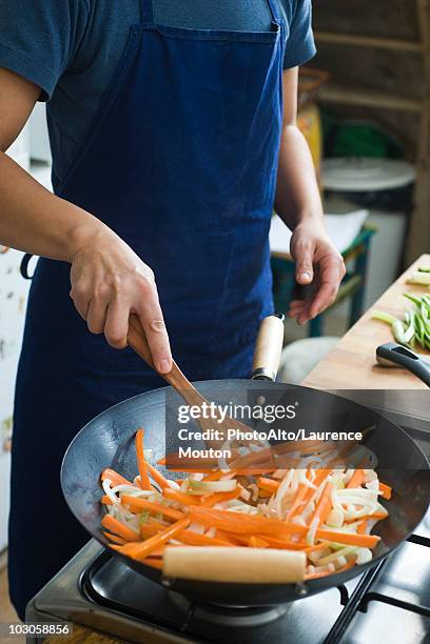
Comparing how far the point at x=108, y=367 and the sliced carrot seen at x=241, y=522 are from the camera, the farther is the point at x=108, y=367.
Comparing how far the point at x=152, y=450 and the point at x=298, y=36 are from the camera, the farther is the point at x=298, y=36.
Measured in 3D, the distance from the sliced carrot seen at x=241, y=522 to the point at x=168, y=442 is 0.19 m.
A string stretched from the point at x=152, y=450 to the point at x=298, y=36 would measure 0.68 m.
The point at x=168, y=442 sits 1.34 m from the camera.
